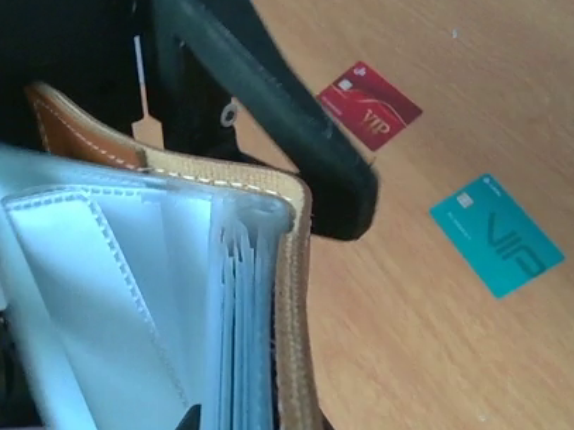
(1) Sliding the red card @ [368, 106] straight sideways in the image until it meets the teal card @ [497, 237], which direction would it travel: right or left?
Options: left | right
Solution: right
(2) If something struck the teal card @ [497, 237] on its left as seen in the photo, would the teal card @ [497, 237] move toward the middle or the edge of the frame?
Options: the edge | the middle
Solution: the edge
